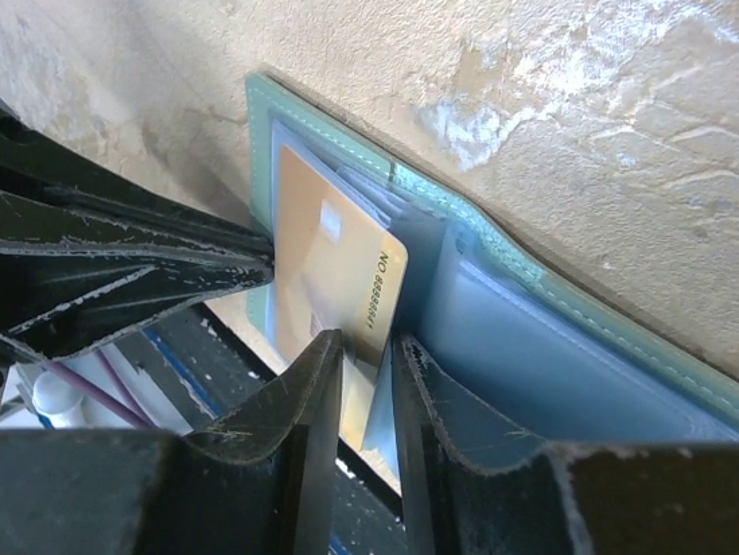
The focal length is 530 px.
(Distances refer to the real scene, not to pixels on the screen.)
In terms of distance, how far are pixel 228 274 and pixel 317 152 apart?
0.052 meters

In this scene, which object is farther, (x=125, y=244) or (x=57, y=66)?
(x=57, y=66)

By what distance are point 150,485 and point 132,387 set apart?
0.422 meters

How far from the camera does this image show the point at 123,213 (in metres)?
0.151

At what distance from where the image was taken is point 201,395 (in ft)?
0.986

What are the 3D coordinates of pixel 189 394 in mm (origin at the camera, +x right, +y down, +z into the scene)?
(-106, 68, 308)

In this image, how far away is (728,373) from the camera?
0.093 meters

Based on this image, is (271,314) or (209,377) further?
(209,377)

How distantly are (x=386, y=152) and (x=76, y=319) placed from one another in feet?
0.395

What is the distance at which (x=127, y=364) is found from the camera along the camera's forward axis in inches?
15.65

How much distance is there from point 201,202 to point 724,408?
187 millimetres

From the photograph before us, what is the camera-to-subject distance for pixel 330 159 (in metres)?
0.140

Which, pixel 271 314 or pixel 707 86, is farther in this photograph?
pixel 271 314

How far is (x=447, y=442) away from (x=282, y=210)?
104 millimetres

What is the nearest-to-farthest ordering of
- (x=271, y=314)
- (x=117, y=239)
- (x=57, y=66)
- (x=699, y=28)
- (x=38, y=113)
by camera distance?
(x=699, y=28), (x=117, y=239), (x=271, y=314), (x=57, y=66), (x=38, y=113)

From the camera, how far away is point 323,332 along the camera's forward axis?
140 mm

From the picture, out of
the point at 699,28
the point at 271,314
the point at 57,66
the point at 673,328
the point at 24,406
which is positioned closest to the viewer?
the point at 699,28

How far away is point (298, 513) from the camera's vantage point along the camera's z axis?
0.083 m

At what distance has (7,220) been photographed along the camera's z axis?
0.128m

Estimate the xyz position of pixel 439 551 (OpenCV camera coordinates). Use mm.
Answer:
(10, 40, 76)

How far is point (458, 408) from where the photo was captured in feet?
0.295

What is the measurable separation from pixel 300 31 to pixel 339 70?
1.6cm

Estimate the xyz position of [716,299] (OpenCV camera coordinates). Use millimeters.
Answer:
(59, 4, 89)
